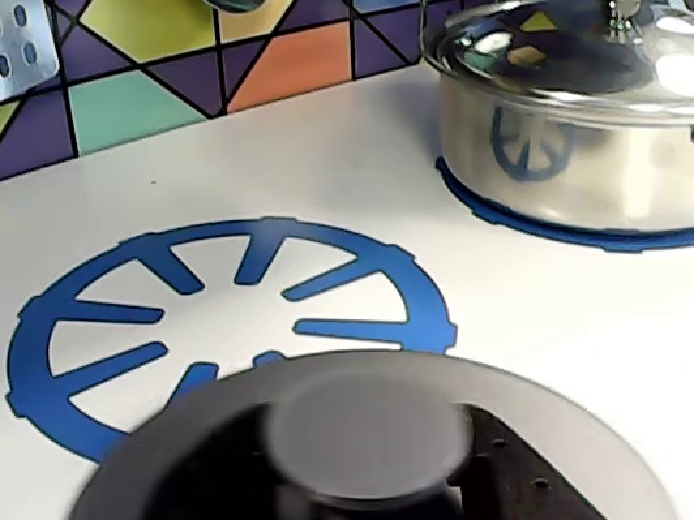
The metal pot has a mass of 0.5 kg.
Operator: Which one is closer to the lens, pixel (52,61) or pixel (395,63), in this image?
Robot: Pixel (52,61)
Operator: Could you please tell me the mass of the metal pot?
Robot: 0.5 kg
Operator: Estimate the camera's range to pixel (540,12). Answer in inches.
Robot: 9.6 inches
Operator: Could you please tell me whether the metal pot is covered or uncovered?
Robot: Covered with a lid
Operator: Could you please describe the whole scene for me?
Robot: A white surface holds a flat blue ring with spokes pointing inward, and a shiny metal pot with a lid sits on a similar blue piece at the upper right. Behind them is a wall pattern of colourful angular shapes with dark outlines. A blurry grey and black object, probably part of the gripper, fills the bottom of the view.
Operator: distance camera pixel (471,136)
Answer in inches.
Robot: 8.9 inches
Operator: Check: the steel pot near (598,121) nearer than 5 inches to camera? Reply YES or NO.
Robot: NO
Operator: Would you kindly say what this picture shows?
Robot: It shows a toy-like or real stovetop scene with a shiny metal pot, blue burner-like rings on a white surface and a colourful patterned backdrop.
